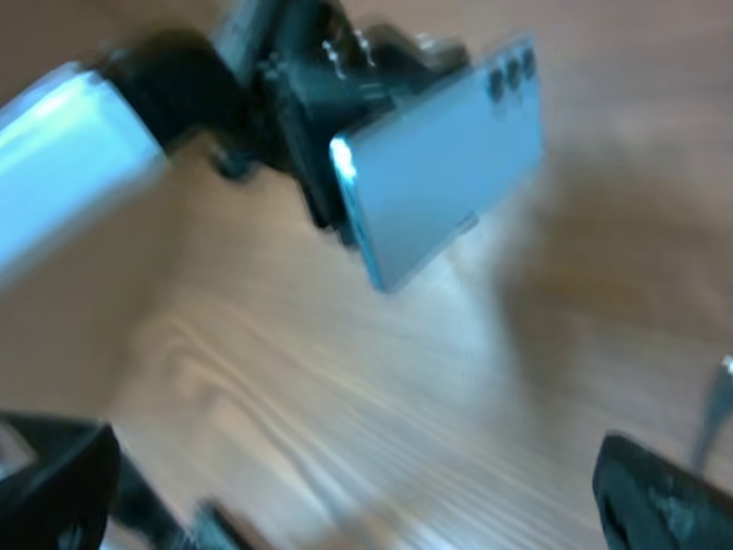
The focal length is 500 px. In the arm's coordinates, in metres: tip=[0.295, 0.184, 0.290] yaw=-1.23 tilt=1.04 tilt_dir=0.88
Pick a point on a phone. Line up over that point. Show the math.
Phone: at (434, 161)
Where the gripper would land: (683, 475)
Gap right in the picture ≈ -0.031 m
Gap up in the picture ≈ 0.130 m
Picture right, in the arm's axes = (cos(yaw), sin(yaw)) = (cos(-1.23), sin(-1.23)) = (0.334, -0.942)
Picture up, in the arm's axes = (-sin(yaw), cos(yaw)) = (0.942, 0.334)
Move = gap right * picture right + gap up * picture up = -0.031 * (0.334, -0.942) + 0.130 * (0.942, 0.334) = (0.112, 0.073) m
New position = tip + move = (0.295, 0.184) + (0.112, 0.073) = (0.407, 0.257) m
Length of the move = sqrt(0.112^2 + 0.073^2) = 0.134 m
Lined up already (within 0.02 m)? 0.134 >= 0.02, so no
